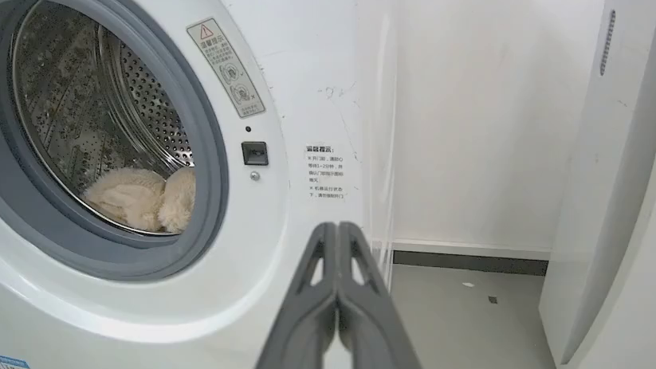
Operator: Is the plush toy skinnier than 5 centimetres?
(1) No
(2) Yes
Robot: (1)
Operator: Picture the camera frozen in place: which way must the plush toy move to reach the horizontal centre of the image?
(1) left
(2) right
Robot: (2)
